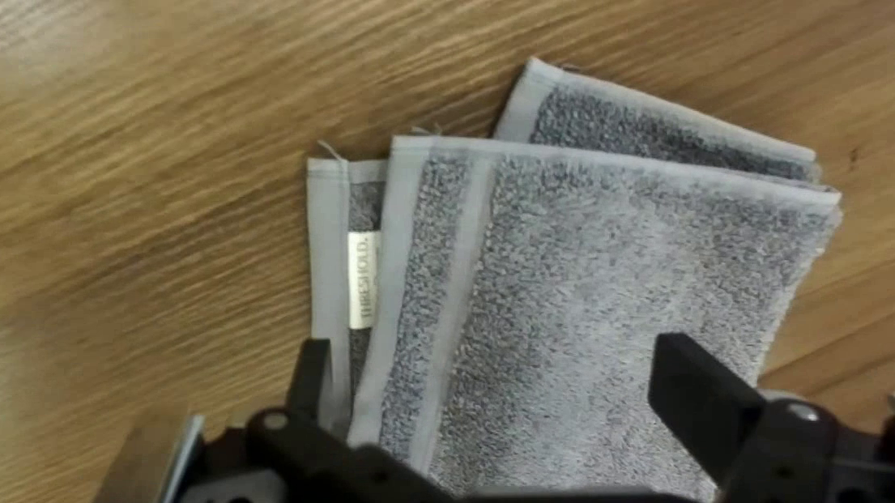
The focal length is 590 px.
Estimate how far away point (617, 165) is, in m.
0.240
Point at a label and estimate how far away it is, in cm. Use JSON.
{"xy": [364, 279], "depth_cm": 25.0}
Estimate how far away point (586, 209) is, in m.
0.246
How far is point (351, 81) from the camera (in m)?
0.226
